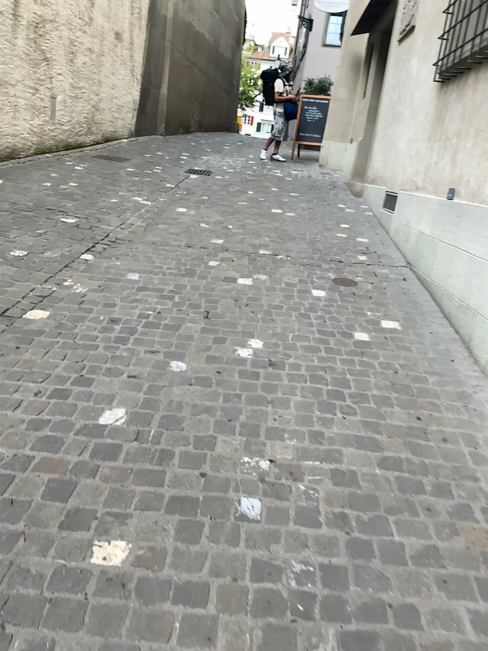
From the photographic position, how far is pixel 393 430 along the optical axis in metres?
2.20

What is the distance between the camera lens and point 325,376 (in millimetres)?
2559

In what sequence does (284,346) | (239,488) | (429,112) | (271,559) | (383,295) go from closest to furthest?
1. (271,559)
2. (239,488)
3. (284,346)
4. (383,295)
5. (429,112)

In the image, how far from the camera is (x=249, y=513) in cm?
169

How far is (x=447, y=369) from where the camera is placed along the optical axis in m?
2.76

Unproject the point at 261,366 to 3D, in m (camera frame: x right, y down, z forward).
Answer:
(0.09, 0.23, 2.60)

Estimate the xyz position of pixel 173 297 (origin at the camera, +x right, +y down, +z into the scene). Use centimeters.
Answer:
(-43, -13, 330)

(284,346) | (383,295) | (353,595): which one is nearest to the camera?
(353,595)

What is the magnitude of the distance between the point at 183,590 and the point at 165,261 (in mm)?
2751

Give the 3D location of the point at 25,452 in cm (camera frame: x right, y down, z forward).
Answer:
(-75, 46, 187)

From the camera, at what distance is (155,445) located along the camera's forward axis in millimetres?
1974

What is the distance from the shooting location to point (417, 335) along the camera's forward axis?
10.1 feet

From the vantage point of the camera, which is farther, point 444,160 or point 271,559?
point 444,160

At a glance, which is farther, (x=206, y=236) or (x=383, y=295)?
(x=206, y=236)

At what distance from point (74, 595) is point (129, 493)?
39 cm

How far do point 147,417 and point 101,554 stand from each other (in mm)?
692

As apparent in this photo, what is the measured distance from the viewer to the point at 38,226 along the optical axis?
432 cm

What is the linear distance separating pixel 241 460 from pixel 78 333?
1.25 metres

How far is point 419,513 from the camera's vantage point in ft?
5.81

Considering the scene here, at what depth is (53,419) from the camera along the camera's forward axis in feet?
6.77

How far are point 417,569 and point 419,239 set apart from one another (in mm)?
3038

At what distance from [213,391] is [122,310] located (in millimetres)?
973

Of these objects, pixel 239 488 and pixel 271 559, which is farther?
pixel 239 488
